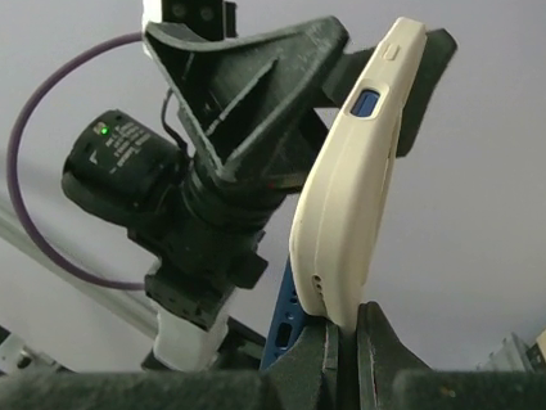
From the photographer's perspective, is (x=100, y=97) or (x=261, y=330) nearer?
(x=100, y=97)

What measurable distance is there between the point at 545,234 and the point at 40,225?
71.1 cm

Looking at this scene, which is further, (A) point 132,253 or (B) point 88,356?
(B) point 88,356

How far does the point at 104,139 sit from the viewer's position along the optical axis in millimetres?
350

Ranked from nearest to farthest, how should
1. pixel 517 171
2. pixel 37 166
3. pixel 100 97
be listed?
pixel 517 171
pixel 100 97
pixel 37 166

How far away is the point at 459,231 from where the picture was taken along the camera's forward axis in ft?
2.424

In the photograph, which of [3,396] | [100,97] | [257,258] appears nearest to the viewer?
[3,396]

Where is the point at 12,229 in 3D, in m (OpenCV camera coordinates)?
(-0.356, 0.032, 0.836)

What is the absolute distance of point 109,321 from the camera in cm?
109.9

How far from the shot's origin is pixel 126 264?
2.796 ft

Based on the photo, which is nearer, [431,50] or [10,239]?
[431,50]

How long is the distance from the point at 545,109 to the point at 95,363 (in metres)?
0.930

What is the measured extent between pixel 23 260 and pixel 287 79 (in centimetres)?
98.7

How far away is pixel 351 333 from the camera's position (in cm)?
11.0

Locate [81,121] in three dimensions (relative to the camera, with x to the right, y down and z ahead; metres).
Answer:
(-0.253, -0.114, 0.791)

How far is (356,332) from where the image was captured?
0.111 metres

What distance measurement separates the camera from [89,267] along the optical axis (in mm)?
866

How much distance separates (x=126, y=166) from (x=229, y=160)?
121 millimetres

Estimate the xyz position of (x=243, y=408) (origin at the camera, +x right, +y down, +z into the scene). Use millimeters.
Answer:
(-2, 12, 34)

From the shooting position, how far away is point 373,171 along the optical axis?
0.119 m

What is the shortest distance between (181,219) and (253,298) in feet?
1.660

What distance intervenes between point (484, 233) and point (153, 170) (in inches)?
20.90

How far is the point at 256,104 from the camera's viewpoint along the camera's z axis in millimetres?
249
